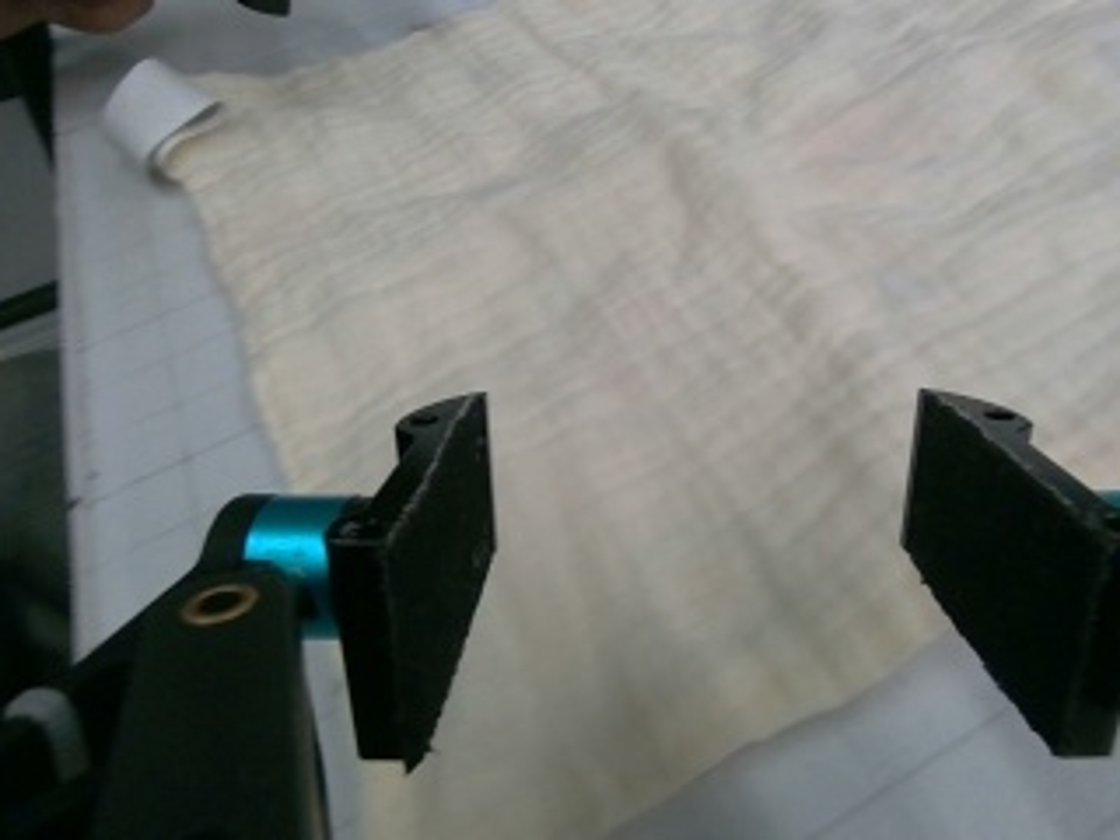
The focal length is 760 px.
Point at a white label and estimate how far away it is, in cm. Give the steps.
Position in the image: (162, 106)
Edges: (124, 148), (191, 81)
Span in pixels = √((191 − 124)² + (148 − 81)²) = 95 px
Real span ≈ 3.3 cm
Distance = focal length × real span / span in pixels = 760 × 3.3 / 95 = 26.4 cm
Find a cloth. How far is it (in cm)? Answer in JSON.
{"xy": [757, 264], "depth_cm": 19.7}
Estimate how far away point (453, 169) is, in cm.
24.2
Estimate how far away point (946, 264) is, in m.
0.188
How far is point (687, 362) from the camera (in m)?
0.179
